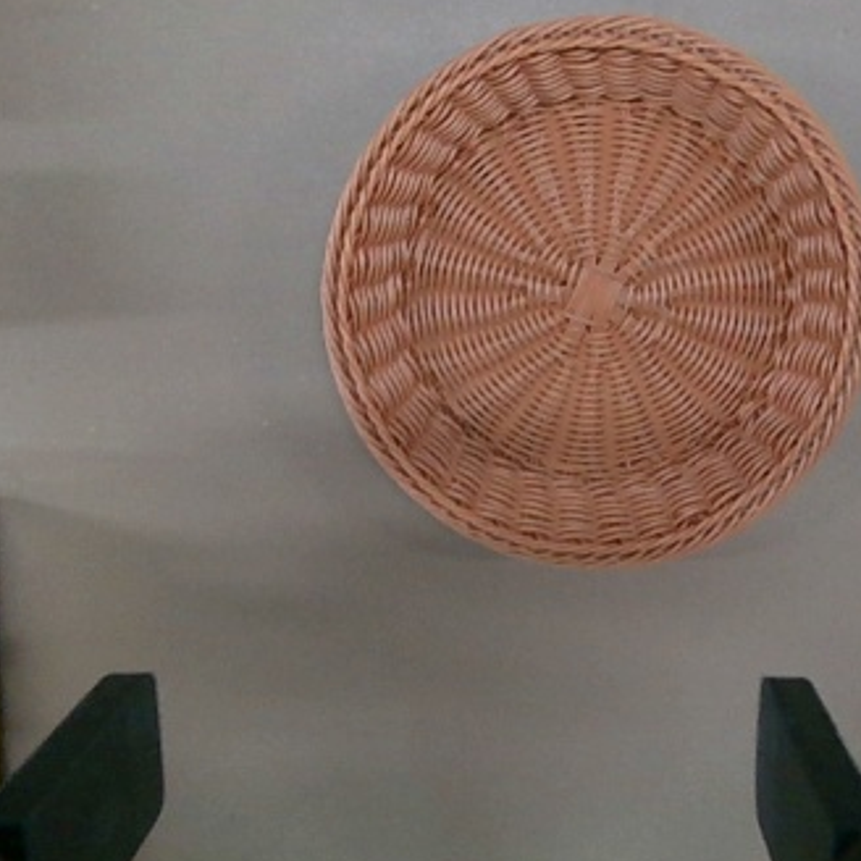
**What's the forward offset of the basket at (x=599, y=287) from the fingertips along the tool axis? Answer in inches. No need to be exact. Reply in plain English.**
Roughly 17 inches.

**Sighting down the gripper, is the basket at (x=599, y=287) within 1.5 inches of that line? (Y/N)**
N

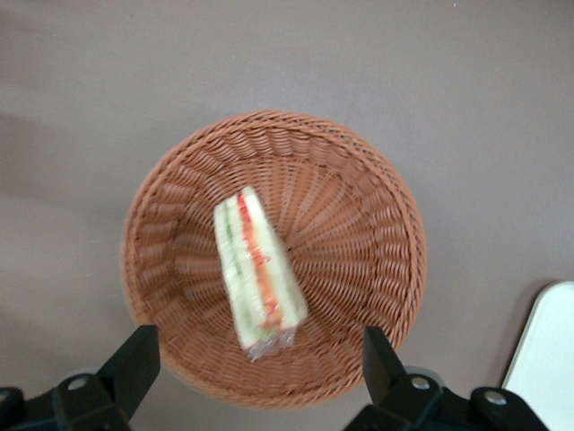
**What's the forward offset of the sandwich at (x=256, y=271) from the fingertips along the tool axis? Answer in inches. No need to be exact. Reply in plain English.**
Roughly 5 inches.

